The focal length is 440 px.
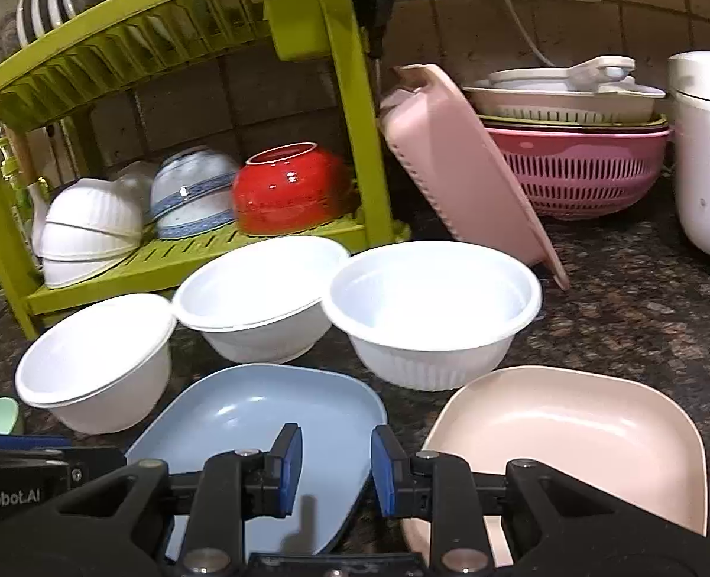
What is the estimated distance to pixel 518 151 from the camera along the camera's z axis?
38.3 cm

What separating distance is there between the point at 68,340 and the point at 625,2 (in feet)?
2.700

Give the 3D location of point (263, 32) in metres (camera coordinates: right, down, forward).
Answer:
(-0.081, -0.240, 0.355)

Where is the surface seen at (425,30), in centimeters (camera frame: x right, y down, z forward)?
(9.8, -35.7, 52.9)

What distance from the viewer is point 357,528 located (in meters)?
0.167

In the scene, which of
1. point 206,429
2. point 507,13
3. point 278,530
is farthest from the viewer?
point 507,13

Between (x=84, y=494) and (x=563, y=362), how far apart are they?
0.879ft

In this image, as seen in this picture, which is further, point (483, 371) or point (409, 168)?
point (409, 168)

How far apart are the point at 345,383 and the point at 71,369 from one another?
0.735ft

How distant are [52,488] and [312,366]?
20.5 centimetres

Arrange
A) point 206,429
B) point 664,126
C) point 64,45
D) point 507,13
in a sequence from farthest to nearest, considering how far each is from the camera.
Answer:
point 507,13 → point 664,126 → point 64,45 → point 206,429

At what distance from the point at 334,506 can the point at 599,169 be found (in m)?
0.366

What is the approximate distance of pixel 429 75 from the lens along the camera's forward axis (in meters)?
0.282

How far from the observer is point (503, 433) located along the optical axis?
0.685 feet

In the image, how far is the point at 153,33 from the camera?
33.6cm

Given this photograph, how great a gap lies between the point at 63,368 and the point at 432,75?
0.343 meters

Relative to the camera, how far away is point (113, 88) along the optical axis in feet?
1.242

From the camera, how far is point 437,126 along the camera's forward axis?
0.942 feet

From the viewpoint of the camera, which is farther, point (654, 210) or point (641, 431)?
point (654, 210)

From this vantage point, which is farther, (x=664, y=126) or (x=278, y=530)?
(x=664, y=126)

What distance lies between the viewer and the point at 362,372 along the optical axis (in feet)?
0.935

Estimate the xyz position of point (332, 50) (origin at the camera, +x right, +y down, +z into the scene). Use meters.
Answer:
(-0.015, -0.173, 0.287)

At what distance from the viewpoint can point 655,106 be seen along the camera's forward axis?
1.161 ft
